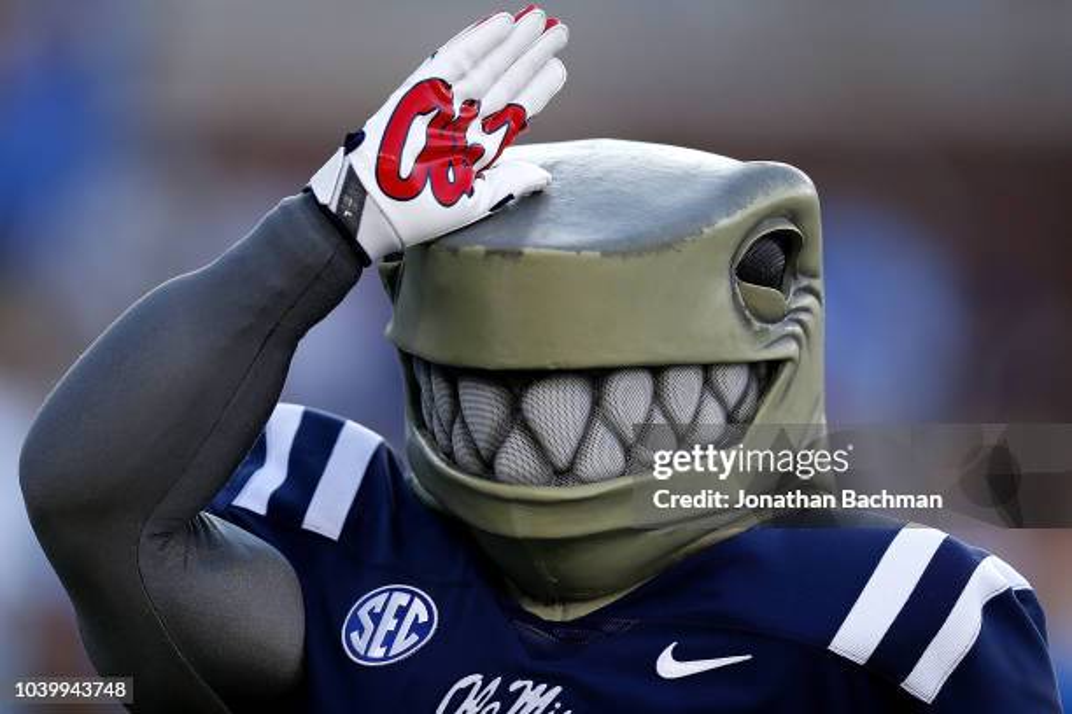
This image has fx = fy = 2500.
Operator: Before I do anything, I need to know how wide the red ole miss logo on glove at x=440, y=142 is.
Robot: 0.4 feet
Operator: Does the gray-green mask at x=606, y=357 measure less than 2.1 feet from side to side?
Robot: Yes
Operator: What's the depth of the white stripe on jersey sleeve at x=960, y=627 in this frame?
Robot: 6.8 feet
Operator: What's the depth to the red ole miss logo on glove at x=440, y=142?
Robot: 6.9 feet
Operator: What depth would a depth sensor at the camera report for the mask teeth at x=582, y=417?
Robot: 6.9 feet
